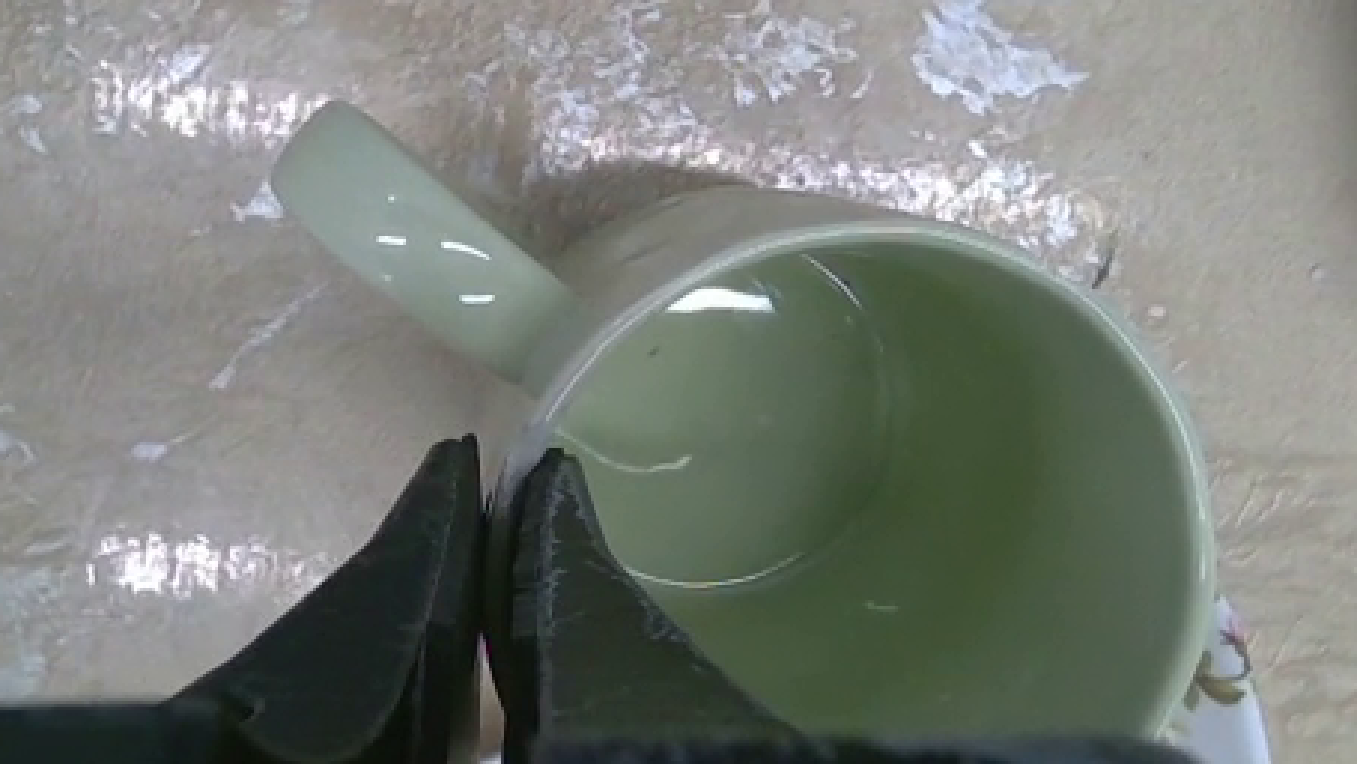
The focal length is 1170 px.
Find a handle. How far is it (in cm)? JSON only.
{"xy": [350, 180], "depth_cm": 13.4}
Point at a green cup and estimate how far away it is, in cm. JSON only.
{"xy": [887, 461], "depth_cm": 20.6}
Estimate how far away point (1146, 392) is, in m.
0.139
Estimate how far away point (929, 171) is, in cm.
21.8
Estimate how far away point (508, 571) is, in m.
0.100
